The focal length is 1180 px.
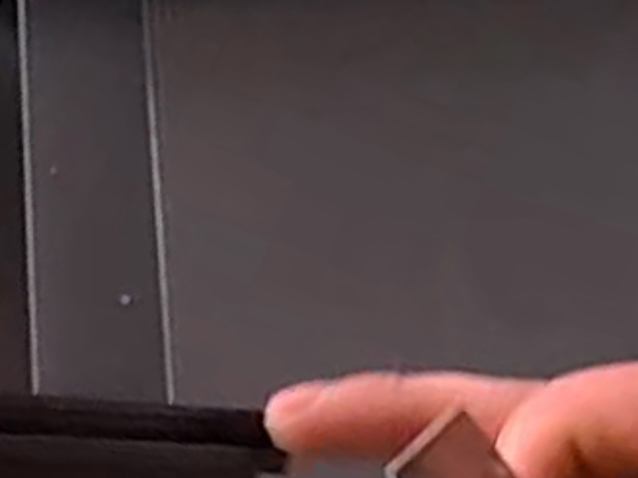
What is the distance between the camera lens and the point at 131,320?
52.2 cm

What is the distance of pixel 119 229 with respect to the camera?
529 mm

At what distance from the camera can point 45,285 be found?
52.1 centimetres

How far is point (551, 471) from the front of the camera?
0.694 ft

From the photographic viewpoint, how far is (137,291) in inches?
20.58

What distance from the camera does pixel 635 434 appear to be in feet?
0.680
